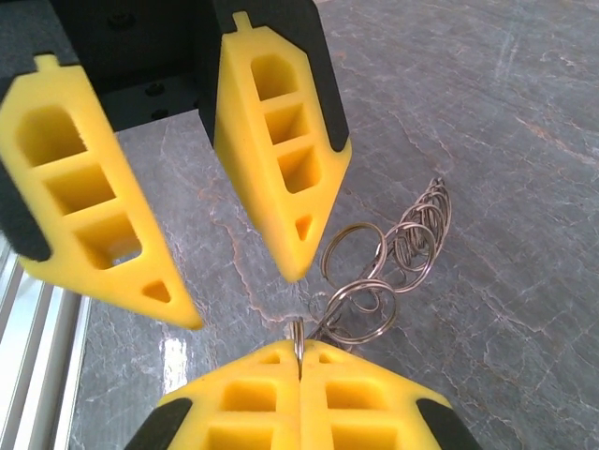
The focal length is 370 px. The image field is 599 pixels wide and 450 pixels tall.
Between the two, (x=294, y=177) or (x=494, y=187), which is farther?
(x=494, y=187)

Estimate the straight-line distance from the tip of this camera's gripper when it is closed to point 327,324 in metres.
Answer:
0.14

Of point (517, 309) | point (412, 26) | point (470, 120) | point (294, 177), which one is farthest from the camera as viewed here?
point (412, 26)

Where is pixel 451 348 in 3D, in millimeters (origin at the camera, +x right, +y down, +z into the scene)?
(88, 75, 216)

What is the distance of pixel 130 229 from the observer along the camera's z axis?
8.3 cm

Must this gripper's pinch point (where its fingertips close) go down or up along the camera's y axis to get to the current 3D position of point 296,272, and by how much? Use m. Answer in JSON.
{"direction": "up", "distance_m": 0.022}

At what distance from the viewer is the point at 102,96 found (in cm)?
11.0

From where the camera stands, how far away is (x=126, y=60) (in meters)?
0.10

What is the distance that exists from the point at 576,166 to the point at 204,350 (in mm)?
315

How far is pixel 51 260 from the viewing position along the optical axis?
0.07 meters

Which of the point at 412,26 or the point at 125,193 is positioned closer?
the point at 125,193

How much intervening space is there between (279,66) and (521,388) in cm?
21.0

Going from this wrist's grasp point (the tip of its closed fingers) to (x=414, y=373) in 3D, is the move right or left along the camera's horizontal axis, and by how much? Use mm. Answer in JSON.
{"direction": "right", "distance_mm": 64}

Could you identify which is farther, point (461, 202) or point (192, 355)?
point (461, 202)

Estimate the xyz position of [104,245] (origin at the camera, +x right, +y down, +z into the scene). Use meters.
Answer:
(-0.045, 0.005, 0.083)

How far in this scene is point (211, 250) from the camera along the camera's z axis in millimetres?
283

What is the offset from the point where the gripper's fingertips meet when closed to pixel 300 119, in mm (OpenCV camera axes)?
(-1, -62, 2)

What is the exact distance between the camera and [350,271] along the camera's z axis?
257mm

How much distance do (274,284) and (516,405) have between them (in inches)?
6.22

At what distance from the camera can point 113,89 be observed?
111 mm

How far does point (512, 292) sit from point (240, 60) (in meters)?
0.23

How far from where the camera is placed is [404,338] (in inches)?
8.78

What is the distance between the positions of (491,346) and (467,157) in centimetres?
16.5

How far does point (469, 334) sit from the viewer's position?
0.721ft

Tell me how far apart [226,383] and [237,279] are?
19.8 cm

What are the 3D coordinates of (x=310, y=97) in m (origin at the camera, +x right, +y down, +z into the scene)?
(0.002, -0.032, 0.093)

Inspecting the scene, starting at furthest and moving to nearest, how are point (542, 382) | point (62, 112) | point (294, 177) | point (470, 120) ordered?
point (470, 120) > point (542, 382) > point (294, 177) > point (62, 112)
